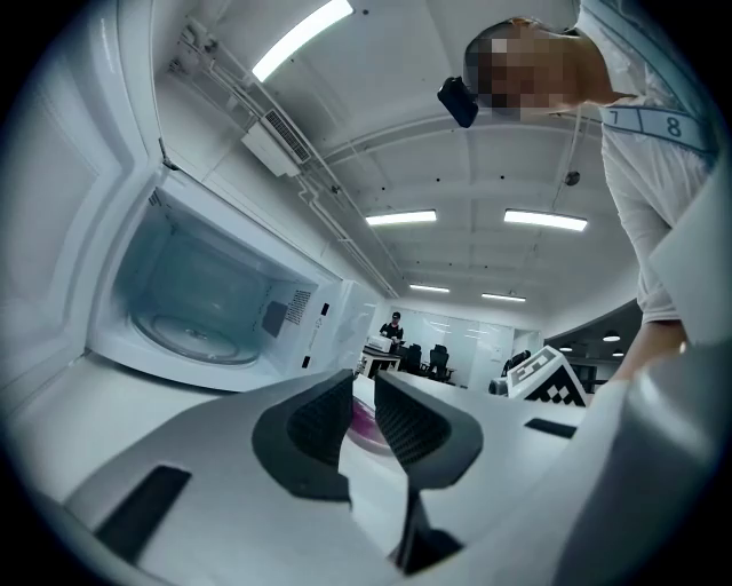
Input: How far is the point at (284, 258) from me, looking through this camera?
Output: 0.25 m
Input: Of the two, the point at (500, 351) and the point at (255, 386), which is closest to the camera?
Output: the point at (255, 386)
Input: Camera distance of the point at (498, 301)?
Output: 4.89 m
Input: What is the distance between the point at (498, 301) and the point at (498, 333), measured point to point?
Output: 1.06 m
